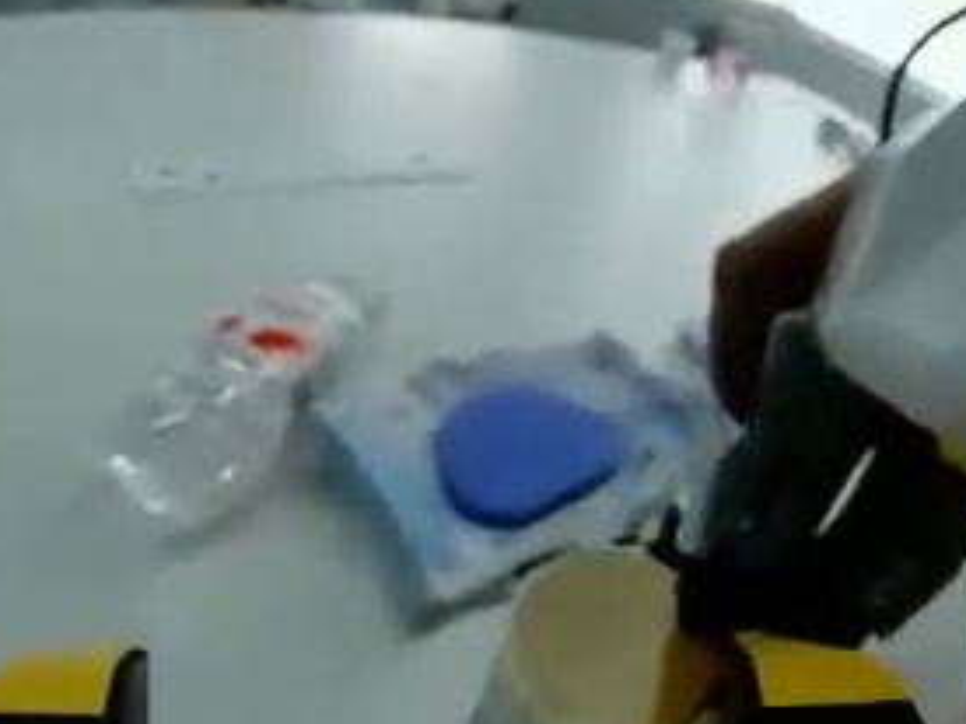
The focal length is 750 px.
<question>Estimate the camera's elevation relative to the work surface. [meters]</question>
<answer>0.249</answer>
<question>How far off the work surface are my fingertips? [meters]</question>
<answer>0.137</answer>
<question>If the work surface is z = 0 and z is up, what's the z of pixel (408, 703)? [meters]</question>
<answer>0.000</answer>
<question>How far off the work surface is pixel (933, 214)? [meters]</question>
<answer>0.224</answer>
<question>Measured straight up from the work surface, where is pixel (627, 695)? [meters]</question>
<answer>0.075</answer>
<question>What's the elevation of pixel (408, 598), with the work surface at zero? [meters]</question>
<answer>0.000</answer>
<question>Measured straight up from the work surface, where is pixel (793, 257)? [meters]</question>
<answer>0.188</answer>
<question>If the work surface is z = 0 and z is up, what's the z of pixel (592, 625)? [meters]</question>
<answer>0.079</answer>
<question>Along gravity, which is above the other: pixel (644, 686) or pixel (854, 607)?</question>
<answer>pixel (854, 607)</answer>
